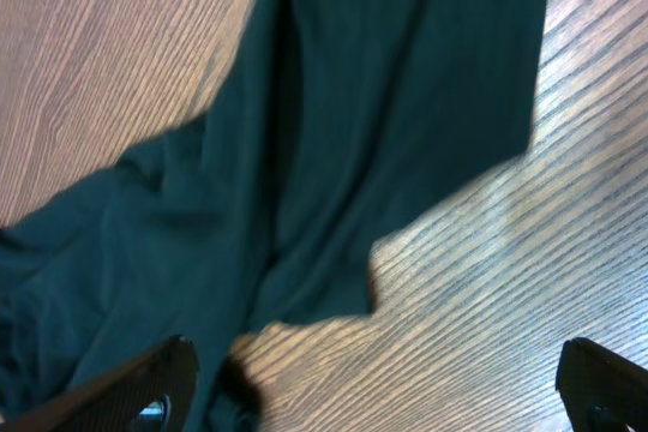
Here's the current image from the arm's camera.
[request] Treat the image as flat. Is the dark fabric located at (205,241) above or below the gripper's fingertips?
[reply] above
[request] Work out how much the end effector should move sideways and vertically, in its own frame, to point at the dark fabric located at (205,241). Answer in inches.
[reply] left 4.5 in / down 2.0 in
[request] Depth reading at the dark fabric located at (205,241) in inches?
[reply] roughly 10.1 in
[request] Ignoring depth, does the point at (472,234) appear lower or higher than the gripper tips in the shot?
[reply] higher
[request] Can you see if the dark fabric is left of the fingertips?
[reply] yes
